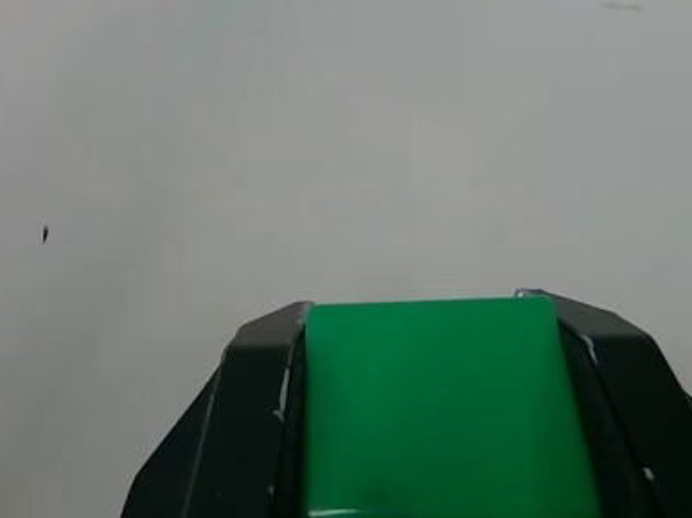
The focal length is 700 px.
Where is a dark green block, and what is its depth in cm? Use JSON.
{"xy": [452, 502], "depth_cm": 6.5}
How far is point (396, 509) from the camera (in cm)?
6.5
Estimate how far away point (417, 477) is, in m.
0.067
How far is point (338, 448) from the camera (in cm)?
6.9
